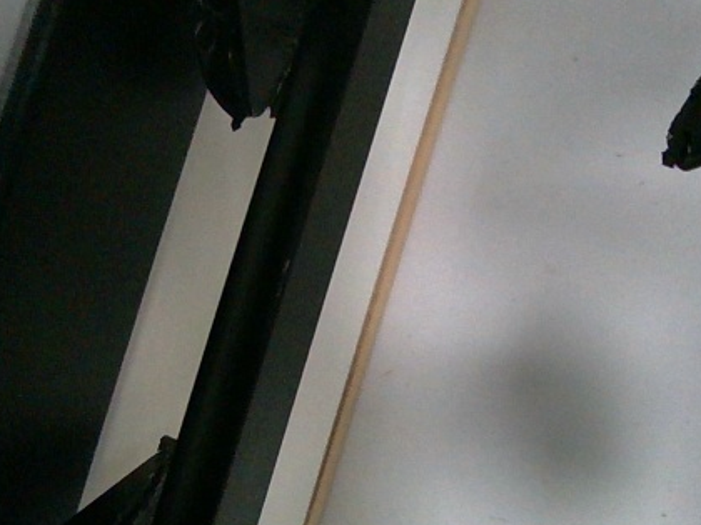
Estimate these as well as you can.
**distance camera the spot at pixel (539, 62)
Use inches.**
9.4

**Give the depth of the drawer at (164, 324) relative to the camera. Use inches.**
5.1

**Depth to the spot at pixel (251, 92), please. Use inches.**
3.5

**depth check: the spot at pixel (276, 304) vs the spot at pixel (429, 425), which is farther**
spot at pixel (429, 425)

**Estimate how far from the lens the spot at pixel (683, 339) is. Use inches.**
8.0

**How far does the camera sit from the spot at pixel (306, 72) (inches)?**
3.2

